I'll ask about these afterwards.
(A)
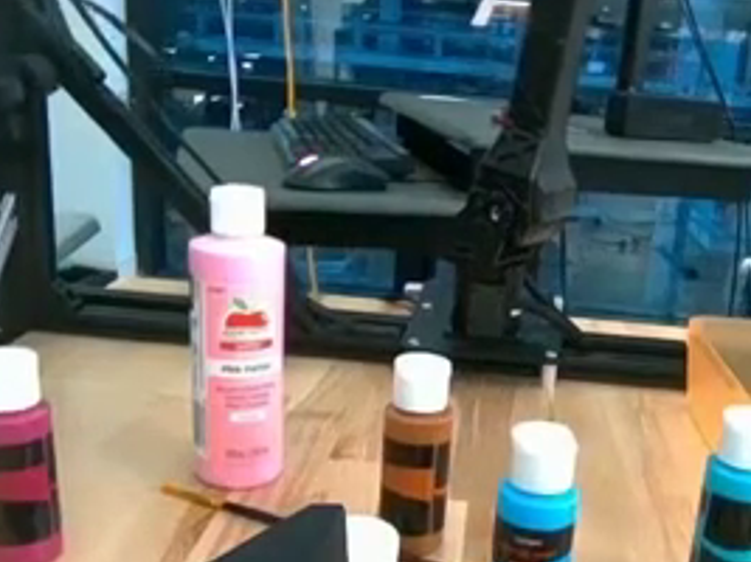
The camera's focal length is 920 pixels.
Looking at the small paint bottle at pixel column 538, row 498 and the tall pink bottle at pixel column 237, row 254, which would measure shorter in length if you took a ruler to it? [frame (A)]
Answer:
small paint bottle
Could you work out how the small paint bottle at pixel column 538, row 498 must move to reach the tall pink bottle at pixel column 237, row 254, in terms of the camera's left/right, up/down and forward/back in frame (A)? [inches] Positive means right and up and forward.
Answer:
(-5.9, 4.4, 4.0)
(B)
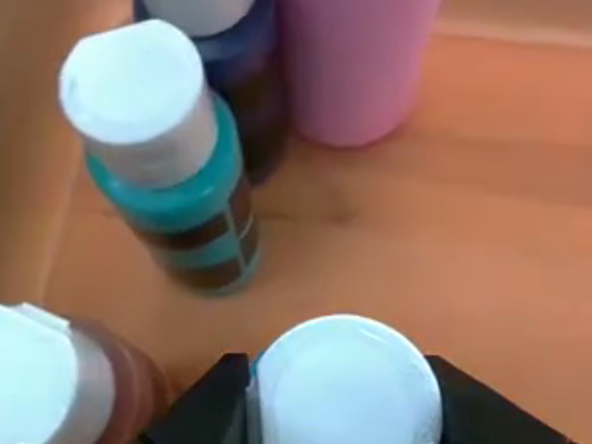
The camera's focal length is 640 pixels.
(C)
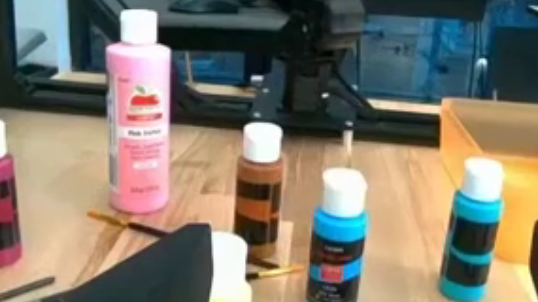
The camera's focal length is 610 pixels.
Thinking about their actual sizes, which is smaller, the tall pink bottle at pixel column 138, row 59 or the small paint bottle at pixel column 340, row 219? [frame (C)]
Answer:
small paint bottle
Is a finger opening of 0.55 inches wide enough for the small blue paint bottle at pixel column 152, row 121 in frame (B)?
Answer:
No
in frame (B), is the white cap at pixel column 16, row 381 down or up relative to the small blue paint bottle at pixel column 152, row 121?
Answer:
down
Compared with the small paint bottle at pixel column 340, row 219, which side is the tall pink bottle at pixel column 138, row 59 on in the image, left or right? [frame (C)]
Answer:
left
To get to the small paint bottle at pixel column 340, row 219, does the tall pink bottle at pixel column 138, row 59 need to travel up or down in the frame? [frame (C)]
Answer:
down
